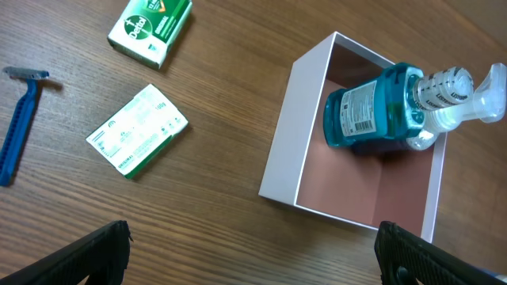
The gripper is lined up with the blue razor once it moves 0.208 metres to the left and 0.024 metres up.
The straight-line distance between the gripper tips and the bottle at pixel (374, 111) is 0.231 metres.
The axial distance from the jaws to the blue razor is 0.173 metres.
